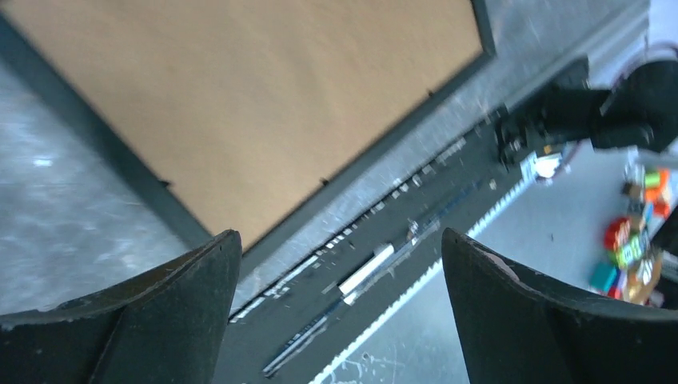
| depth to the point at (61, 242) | 201mm |
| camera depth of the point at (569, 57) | 457mm |
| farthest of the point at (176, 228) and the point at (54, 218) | the point at (176, 228) |
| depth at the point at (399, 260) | 365mm |
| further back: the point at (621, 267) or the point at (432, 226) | the point at (621, 267) |
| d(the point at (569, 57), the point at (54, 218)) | 569mm |
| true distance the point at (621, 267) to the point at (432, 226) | 577mm |
